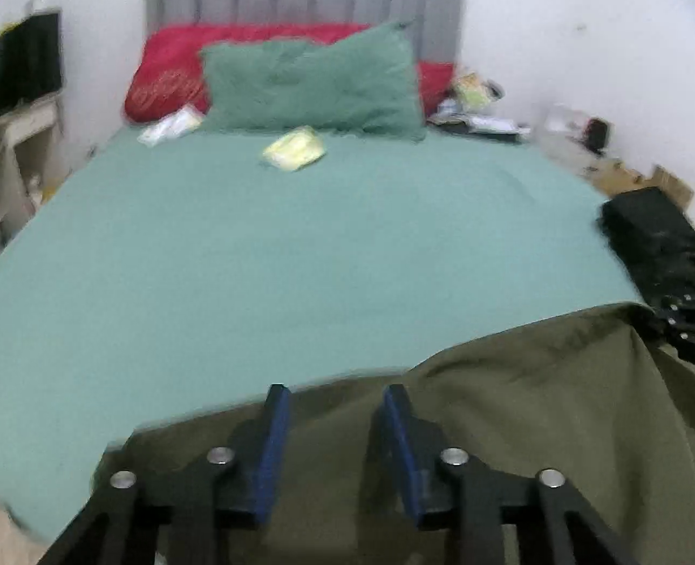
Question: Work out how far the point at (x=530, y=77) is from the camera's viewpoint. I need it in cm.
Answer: ~150.8 centimetres

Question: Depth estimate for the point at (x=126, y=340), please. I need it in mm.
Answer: ~260 millimetres

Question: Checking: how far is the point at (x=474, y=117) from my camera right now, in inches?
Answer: ~38.8 inches

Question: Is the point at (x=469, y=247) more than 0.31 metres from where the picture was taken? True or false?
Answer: True

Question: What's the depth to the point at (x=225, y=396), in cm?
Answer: ~23.2 centimetres

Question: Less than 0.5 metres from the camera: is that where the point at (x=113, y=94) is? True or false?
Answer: False

